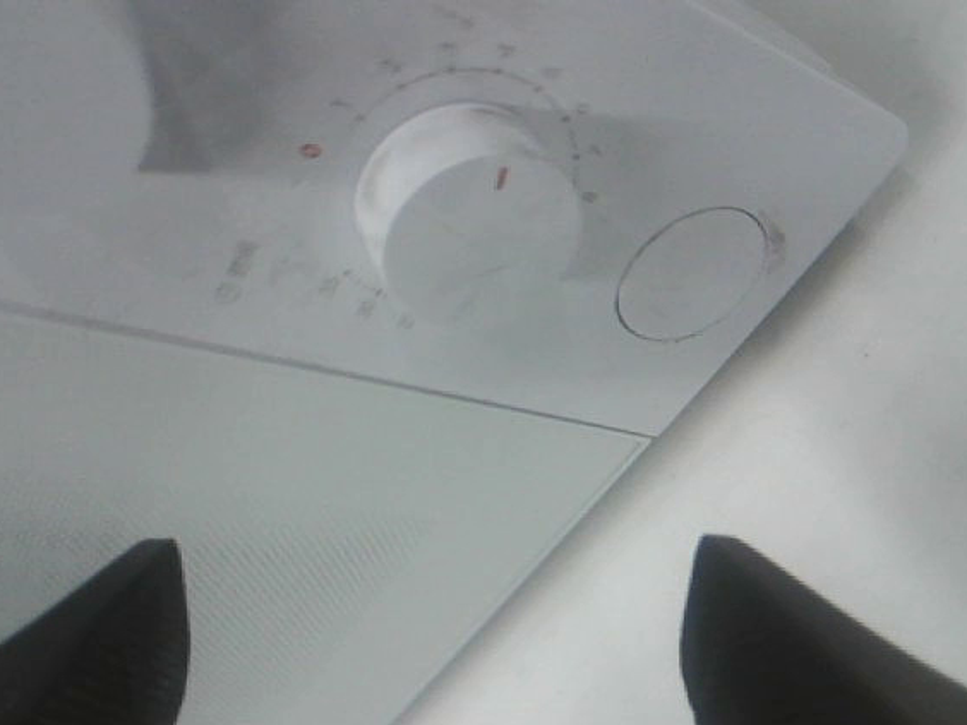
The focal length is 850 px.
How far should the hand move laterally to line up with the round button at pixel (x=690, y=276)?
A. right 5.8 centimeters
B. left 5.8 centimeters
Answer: A.
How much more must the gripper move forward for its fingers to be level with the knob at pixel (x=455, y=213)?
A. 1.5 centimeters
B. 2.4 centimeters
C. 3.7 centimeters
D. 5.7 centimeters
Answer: C.
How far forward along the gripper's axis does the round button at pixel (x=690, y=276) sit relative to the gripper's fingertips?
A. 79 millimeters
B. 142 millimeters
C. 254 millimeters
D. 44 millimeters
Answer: A.
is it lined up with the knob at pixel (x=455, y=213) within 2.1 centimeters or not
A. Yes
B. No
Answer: B.
